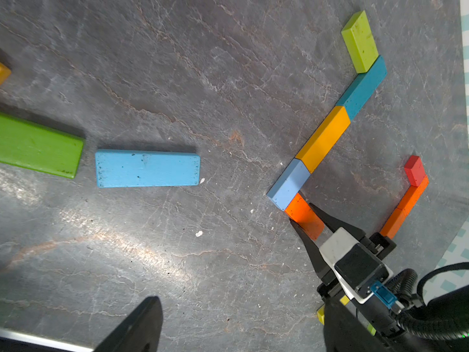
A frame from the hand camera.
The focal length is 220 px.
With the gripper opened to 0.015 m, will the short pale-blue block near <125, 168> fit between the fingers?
No.
